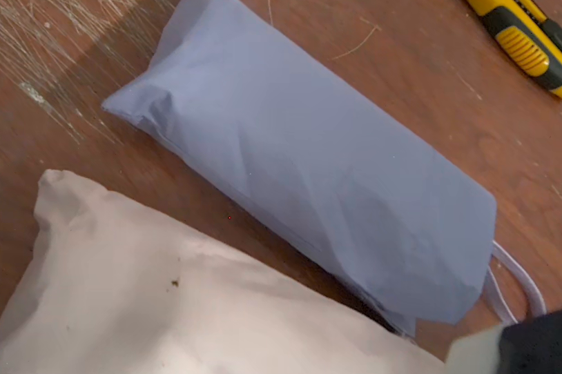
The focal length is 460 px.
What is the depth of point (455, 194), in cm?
20.9
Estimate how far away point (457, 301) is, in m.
0.20
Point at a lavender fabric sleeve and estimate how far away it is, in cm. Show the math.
Pixel: (234, 99)
Edges: (268, 226), (364, 97)
Size in pixels = sqrt((364 - 268)^2 + (226 - 97)^2) = 161 px
True size: about 7.0 cm
Distance from the camera = focal length * true size / size in pixels = 460 * 7.0 / 161 = 20.0 cm
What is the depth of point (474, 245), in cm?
20.3
